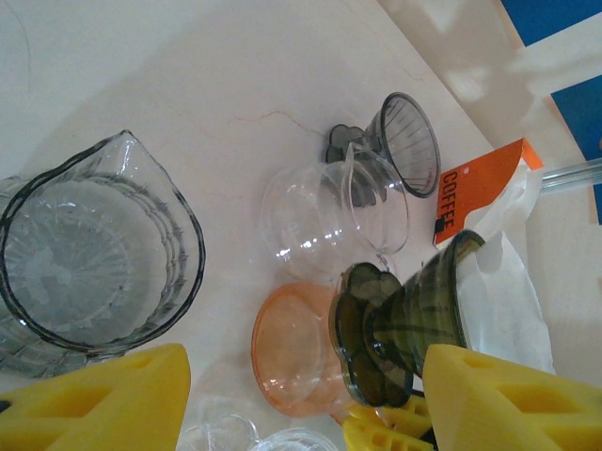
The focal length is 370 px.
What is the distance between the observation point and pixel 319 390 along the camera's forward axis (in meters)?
0.283

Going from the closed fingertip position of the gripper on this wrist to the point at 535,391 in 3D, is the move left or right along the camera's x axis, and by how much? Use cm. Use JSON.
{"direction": "right", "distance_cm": 4.3}

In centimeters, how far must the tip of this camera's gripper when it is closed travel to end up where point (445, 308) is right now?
9.9

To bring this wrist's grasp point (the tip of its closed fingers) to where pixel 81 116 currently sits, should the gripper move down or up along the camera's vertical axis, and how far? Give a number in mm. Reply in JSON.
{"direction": "up", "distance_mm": 104}

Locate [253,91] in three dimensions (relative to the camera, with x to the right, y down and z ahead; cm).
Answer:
(-4.4, -12.2, 33.8)

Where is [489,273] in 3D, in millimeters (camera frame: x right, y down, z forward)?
(87, 23, 170)

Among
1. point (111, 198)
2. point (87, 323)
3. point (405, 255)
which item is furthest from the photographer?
point (405, 255)

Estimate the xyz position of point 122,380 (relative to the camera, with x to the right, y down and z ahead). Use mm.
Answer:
(-35, 30, 71)

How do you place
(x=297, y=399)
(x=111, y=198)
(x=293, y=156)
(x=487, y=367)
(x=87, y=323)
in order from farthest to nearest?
(x=293, y=156) > (x=297, y=399) > (x=111, y=198) > (x=87, y=323) > (x=487, y=367)

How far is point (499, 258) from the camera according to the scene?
0.561 ft

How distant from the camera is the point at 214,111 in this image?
305 mm

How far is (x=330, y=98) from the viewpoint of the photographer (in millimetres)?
416

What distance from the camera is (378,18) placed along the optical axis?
1.737 feet

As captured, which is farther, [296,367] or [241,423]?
[296,367]

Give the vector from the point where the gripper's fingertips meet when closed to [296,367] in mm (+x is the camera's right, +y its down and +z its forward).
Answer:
(-5, 78, 198)

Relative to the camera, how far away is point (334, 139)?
15.21 inches

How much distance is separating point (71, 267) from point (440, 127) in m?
0.569

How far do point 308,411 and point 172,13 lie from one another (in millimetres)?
335

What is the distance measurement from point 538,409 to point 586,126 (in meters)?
0.853

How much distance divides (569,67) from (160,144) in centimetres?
67.2

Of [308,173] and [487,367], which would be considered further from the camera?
[308,173]

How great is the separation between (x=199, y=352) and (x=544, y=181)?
91.5 centimetres

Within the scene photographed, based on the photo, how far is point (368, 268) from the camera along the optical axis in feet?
0.804

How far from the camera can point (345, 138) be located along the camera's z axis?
39.7cm

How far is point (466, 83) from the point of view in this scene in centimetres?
66.5

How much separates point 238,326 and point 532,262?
2.637 feet

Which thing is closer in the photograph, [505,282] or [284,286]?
[505,282]
